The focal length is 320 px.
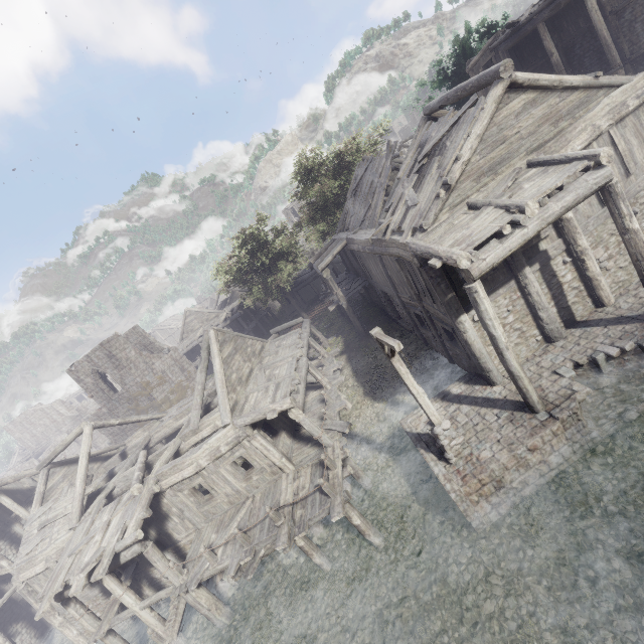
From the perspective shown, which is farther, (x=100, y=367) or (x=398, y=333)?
(x=100, y=367)

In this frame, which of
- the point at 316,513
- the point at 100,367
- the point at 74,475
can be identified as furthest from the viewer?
the point at 100,367

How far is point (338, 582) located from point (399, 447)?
517 centimetres

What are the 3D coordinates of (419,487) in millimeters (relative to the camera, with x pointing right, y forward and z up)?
(3501, 11609, -5968)

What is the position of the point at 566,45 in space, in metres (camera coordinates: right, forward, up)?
(16.07, 21.20, 18.19)

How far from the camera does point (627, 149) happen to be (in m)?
10.5

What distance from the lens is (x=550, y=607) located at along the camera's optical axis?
281 inches

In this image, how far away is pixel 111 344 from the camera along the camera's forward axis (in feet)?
90.0

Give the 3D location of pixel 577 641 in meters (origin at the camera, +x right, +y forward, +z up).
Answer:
(5.16, 6.51, -6.46)

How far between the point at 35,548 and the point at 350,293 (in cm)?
2060

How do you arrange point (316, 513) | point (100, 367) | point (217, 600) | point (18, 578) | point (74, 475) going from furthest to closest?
point (100, 367) → point (74, 475) → point (18, 578) → point (217, 600) → point (316, 513)

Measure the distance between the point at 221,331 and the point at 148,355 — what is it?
17.8m

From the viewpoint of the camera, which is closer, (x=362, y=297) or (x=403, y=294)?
(x=403, y=294)

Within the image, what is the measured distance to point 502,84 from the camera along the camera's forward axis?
9.27 metres

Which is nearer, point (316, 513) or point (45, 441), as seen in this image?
point (316, 513)

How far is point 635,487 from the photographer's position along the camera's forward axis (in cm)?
785

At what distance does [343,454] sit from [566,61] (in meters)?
28.8

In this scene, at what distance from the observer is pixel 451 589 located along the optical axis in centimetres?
862

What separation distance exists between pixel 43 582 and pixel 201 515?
30.0ft

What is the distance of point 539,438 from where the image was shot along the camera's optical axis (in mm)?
8906

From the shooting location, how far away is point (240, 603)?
12.6 meters

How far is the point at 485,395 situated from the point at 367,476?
584 cm

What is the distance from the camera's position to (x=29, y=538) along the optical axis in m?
15.9
